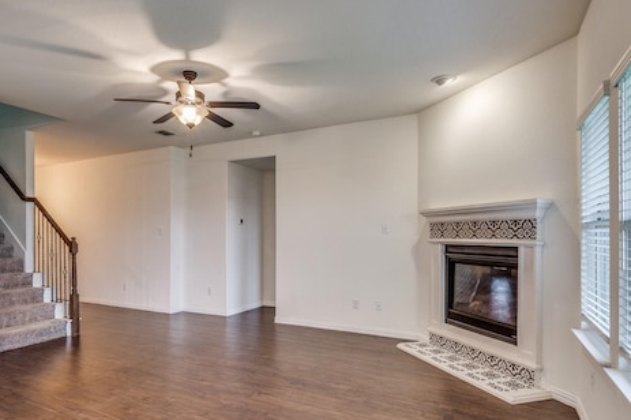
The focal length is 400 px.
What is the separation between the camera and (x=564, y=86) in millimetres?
3358

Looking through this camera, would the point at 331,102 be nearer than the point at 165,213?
Yes

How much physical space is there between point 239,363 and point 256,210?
141 inches

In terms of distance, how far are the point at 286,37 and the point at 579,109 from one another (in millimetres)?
2176

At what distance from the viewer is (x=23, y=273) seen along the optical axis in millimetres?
4901

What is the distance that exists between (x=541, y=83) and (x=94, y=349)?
198 inches

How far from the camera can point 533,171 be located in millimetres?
3575

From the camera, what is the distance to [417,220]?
16.5 feet

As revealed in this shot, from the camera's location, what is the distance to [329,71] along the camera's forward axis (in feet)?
12.2

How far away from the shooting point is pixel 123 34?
2.86m

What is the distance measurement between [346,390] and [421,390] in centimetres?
62

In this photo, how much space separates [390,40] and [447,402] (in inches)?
110

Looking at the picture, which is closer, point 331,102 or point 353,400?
point 353,400

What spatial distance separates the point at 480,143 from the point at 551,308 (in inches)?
65.2

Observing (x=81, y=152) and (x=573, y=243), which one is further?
(x=81, y=152)

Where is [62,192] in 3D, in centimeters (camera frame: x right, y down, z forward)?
(-502, -34, 744)

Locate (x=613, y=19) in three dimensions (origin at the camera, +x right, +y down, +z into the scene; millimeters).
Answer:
(1556, -992, 2397)

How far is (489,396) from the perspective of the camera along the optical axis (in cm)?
324

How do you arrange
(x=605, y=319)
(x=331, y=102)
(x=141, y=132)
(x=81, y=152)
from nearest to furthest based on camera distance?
1. (x=605, y=319)
2. (x=331, y=102)
3. (x=141, y=132)
4. (x=81, y=152)

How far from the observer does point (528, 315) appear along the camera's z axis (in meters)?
3.48

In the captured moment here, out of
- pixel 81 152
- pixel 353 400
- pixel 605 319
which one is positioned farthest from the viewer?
pixel 81 152

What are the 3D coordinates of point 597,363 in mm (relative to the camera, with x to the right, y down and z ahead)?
(1528, 848, 2317)

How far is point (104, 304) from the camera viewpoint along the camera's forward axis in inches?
270
